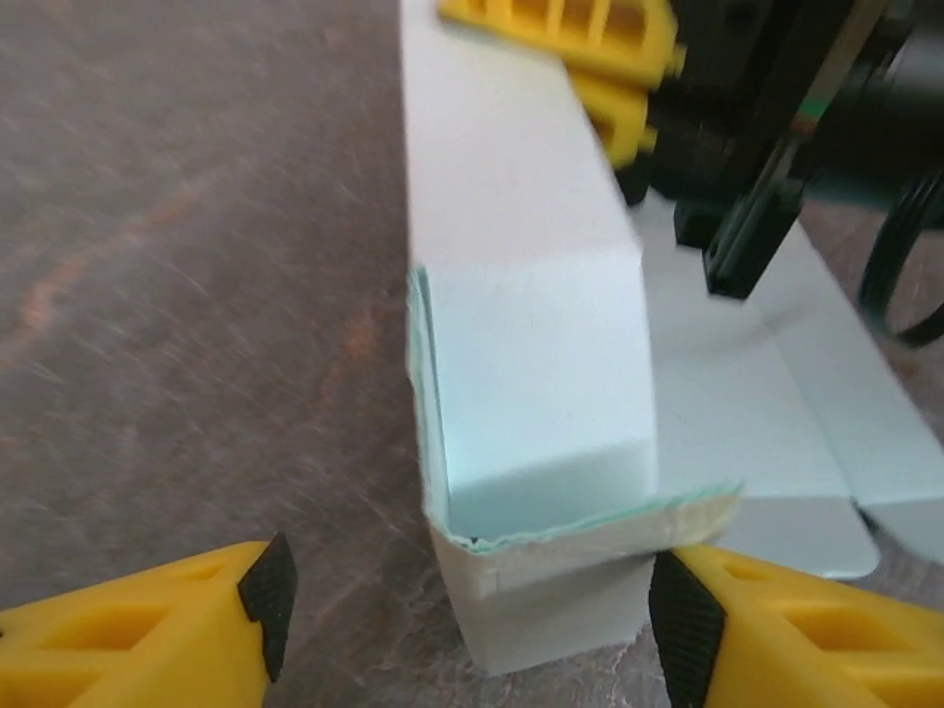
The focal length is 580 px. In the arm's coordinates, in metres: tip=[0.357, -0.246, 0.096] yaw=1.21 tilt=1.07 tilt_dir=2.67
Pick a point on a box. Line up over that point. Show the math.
Box: at (531, 384)
Going straight down, the gripper lands at: (472, 570)
Gap right in the image ~ 0.005 m
Gap up in the image ~ 0.021 m
Image right, in the arm's axes = (cos(yaw), sin(yaw)) = (cos(1.21), sin(1.21)) = (0.353, 0.936)
Image up, in the arm's axes = (-sin(yaw), cos(yaw)) = (-0.936, 0.353)
Move = gap right * image right + gap up * image up = 0.005 * (0.353, 0.936) + 0.021 * (-0.936, 0.353) = (-0.018, 0.012) m
New position = tip + move = (0.357, -0.246) + (-0.018, 0.012) = (0.339, -0.234) m
Distance to move = sqrt((-0.018)**2 + 0.012**2) = 0.022 m
Already lined up (within 0.02 m)? 0.022 >= 0.02, so no
